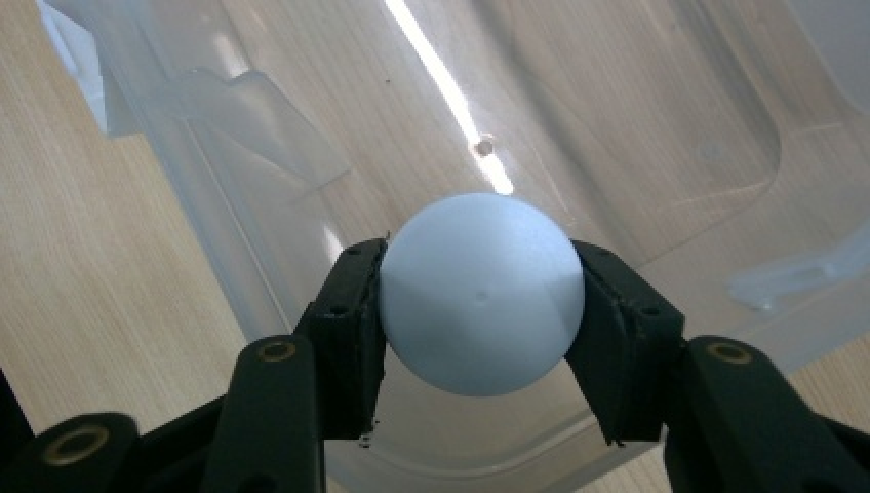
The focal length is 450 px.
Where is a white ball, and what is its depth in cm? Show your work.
Pixel: (481, 270)
Edges: (380, 294), (583, 294)
Size in pixels = 583 - 380 = 203 px
Actual size ≈ 4.0 cm
Distance from the camera = focal length × actual size / size in pixels = 450 × 4.0 / 203 = 8.9 cm
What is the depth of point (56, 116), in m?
0.190
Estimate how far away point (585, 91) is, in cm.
18.4
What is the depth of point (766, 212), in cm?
17.9
